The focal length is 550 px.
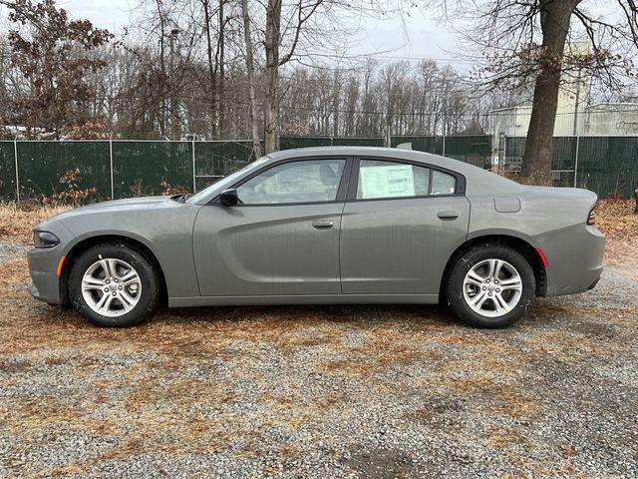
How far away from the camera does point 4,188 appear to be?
1500 centimetres

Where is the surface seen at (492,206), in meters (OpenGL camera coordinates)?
(1.47, 0.28, -4.63)

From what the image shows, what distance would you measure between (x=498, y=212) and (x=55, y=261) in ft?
12.3

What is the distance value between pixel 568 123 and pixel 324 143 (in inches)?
1418

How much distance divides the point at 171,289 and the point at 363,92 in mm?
49841

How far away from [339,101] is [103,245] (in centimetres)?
4172

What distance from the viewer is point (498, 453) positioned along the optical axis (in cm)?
275

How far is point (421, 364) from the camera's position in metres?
3.90

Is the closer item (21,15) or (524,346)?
(524,346)

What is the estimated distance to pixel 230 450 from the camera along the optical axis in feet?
9.05

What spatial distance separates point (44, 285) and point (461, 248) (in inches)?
140

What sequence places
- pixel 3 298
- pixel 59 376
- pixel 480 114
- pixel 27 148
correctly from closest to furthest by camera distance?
1. pixel 59 376
2. pixel 3 298
3. pixel 27 148
4. pixel 480 114

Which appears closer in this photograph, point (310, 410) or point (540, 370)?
point (310, 410)

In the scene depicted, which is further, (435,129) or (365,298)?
(435,129)

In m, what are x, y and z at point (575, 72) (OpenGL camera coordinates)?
(7.06, 4.60, -15.13)

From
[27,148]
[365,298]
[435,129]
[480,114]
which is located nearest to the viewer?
[365,298]

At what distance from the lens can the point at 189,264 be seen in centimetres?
457

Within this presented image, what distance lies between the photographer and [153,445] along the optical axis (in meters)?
2.80

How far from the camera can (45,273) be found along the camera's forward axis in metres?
4.62

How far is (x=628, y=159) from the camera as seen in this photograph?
16.8 metres

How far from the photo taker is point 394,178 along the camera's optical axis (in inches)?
187

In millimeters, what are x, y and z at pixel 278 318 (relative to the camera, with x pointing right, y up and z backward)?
(-362, -711, -4934)

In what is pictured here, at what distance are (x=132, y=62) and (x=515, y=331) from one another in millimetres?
28119
